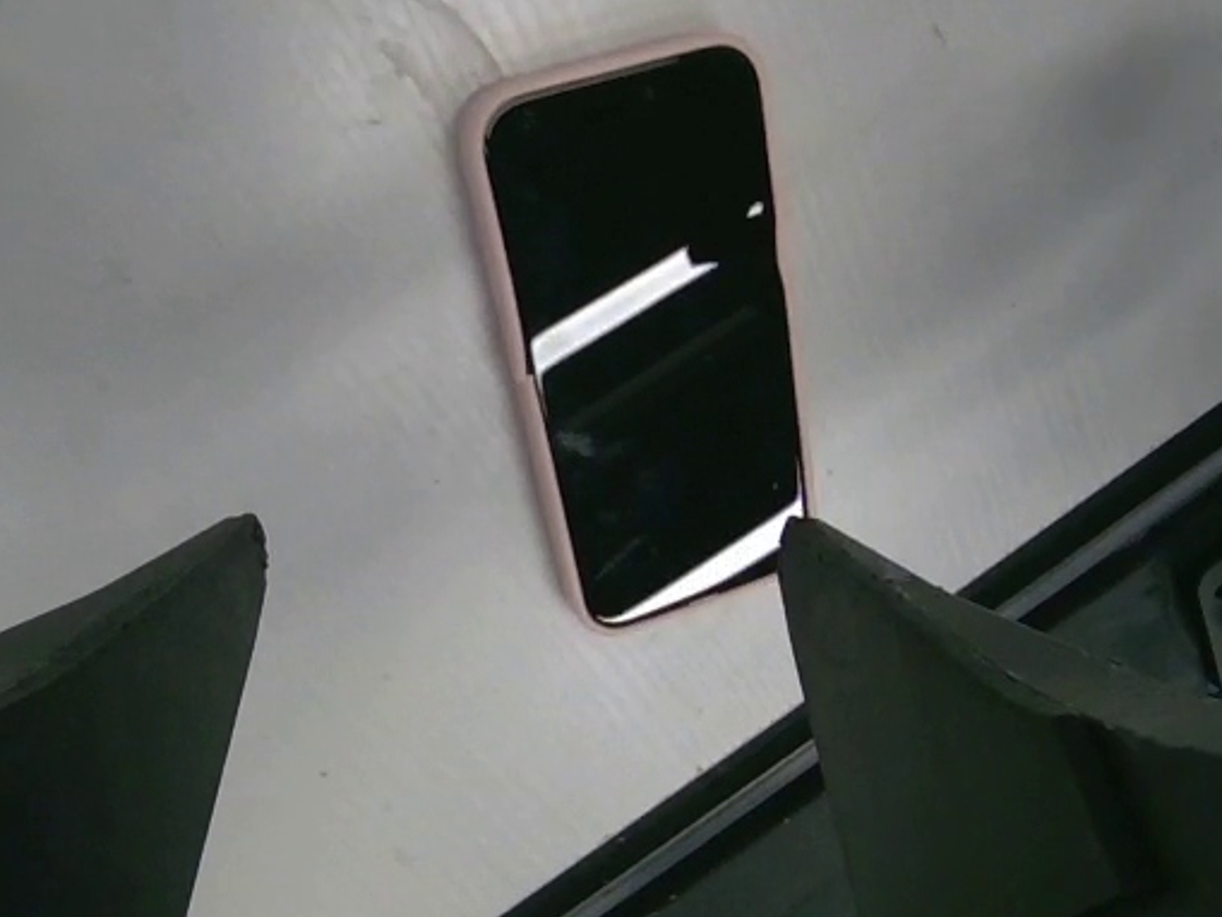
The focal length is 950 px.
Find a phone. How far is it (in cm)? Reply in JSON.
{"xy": [618, 171], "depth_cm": 22.3}
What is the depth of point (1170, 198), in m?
0.286
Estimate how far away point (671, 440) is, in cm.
25.2
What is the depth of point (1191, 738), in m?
0.063
